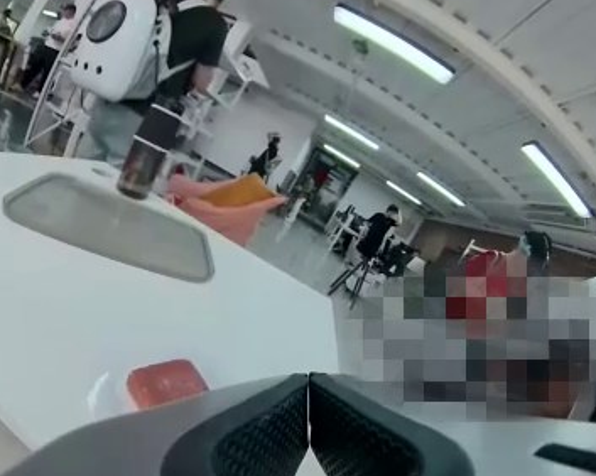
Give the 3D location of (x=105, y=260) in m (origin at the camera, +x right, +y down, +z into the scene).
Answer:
(-0.273, 0.031, 0.315)

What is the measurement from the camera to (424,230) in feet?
14.076

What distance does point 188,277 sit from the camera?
40.5cm

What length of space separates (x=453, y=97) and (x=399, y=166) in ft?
5.651

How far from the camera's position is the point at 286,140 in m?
4.626

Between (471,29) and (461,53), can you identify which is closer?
(471,29)

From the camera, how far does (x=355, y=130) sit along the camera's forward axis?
418.4 centimetres

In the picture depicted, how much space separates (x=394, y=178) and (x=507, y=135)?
2.049m

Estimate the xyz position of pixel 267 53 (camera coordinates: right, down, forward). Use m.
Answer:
(-0.536, -3.138, 3.793)

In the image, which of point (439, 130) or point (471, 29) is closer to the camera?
point (471, 29)

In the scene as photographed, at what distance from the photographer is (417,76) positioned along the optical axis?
8.556 ft

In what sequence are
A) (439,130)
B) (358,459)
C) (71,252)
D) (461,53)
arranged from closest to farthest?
(358,459) < (71,252) < (461,53) < (439,130)

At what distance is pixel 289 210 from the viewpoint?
4479 mm

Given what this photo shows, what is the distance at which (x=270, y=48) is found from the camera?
359.8 cm

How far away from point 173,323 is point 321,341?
0.886 ft

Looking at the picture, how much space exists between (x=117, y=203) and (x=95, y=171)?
19.8cm

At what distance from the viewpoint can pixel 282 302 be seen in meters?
0.514

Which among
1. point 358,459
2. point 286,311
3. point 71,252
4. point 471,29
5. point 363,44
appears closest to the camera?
point 358,459

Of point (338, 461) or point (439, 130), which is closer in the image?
point (338, 461)

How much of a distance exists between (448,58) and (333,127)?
2488mm

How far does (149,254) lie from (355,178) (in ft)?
14.321

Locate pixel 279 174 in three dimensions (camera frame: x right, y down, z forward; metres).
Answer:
(-0.350, -1.181, 4.677)

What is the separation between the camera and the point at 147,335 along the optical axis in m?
0.254
